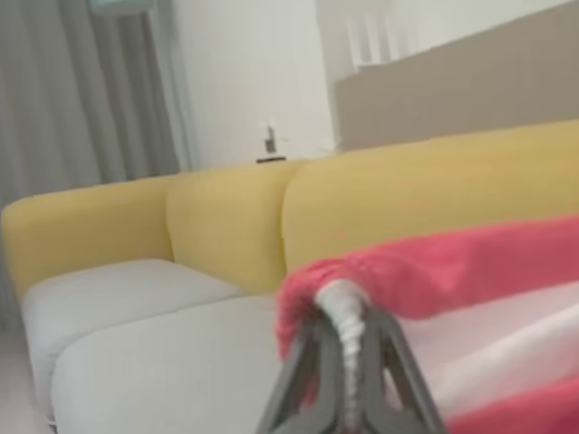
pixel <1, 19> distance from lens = 3.316 m
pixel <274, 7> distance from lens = 2.170 m
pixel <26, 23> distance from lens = 3.357 m
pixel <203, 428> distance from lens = 0.806 m
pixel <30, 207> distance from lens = 2.626 m
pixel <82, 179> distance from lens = 3.442 m
